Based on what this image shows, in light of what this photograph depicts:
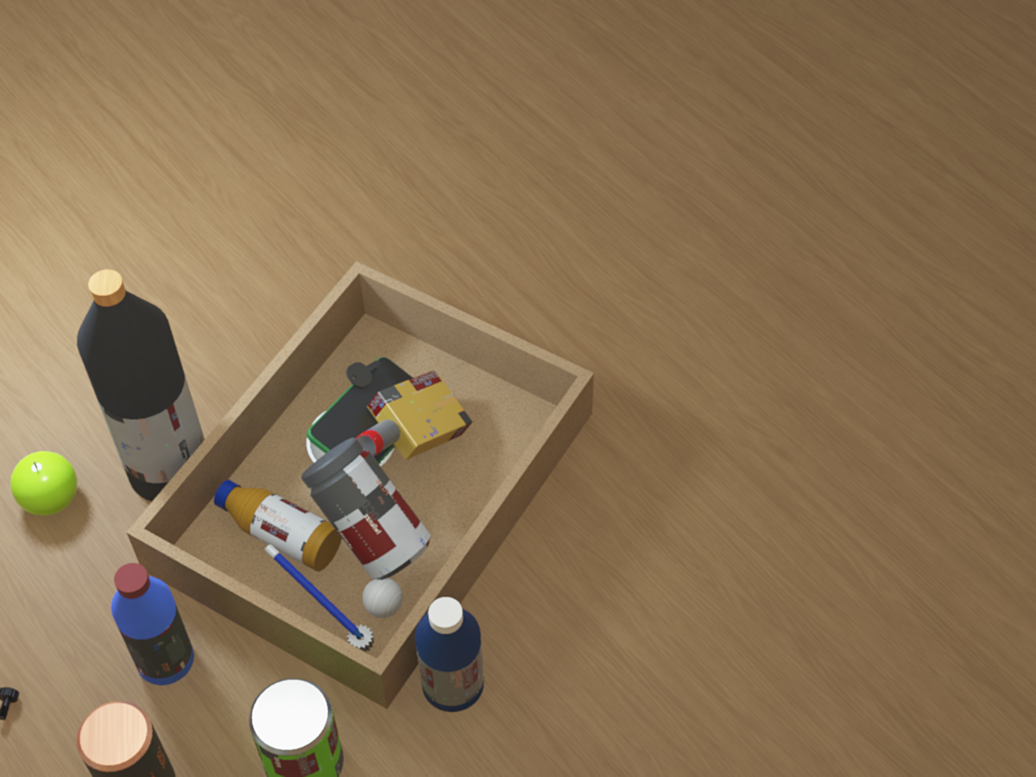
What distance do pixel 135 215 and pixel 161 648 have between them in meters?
0.621

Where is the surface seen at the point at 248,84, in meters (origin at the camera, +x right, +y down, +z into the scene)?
(-0.341, -0.385, 2.072)

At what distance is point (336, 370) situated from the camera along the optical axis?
1806mm

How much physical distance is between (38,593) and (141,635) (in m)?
0.202

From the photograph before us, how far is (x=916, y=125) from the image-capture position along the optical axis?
2.014 metres

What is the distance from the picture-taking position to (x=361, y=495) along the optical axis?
1.569 meters

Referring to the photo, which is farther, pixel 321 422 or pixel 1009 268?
pixel 1009 268

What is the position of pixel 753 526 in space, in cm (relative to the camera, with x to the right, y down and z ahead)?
(24.2, 14.2, 168.7)

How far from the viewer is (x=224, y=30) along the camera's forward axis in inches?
83.85

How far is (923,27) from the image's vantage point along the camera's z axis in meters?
2.115

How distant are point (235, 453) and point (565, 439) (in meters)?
0.346

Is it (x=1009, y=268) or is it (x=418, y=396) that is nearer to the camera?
(x=418, y=396)

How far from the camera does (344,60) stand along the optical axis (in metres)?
2.094

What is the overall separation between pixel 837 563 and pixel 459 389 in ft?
1.458

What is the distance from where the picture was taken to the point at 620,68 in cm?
207.9

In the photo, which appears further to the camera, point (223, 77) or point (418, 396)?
point (223, 77)

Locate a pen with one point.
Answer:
(313, 591)

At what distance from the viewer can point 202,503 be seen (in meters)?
1.697

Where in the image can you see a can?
[122,743]
